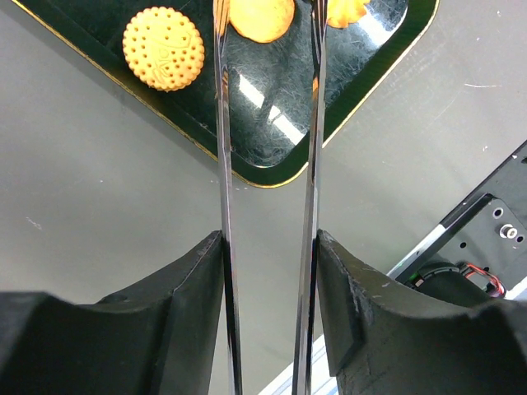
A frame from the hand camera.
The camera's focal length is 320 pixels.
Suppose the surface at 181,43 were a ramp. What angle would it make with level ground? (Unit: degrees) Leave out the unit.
3

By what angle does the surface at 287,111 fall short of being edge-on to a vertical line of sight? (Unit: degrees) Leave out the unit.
90

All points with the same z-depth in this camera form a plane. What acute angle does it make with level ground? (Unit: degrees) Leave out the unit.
20

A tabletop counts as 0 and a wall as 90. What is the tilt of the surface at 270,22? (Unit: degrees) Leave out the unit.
14

